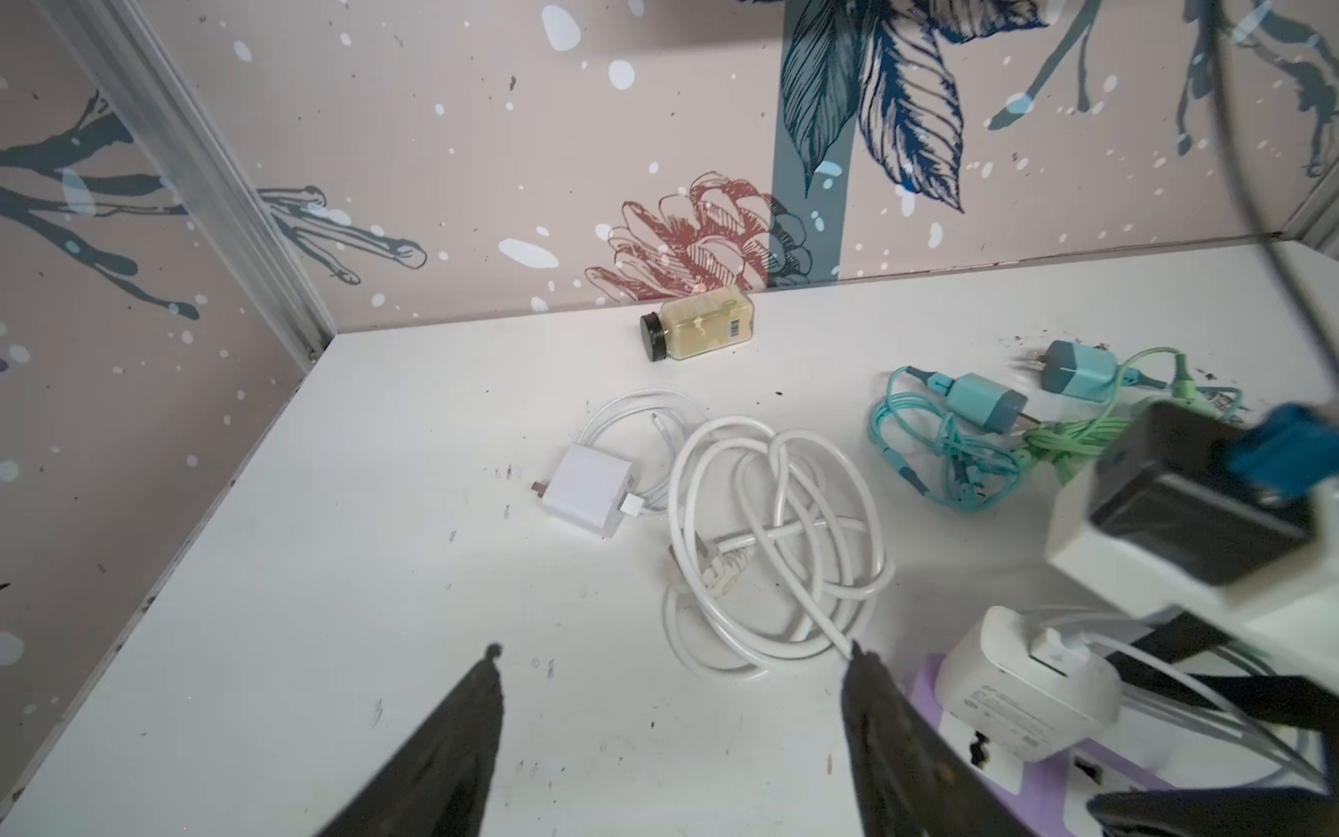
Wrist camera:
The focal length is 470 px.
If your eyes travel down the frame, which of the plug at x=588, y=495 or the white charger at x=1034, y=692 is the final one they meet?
The white charger
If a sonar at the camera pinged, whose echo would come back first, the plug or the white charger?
The white charger
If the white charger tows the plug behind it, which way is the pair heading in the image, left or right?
Right
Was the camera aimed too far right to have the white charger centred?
No
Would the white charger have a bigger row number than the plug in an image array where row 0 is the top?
Yes
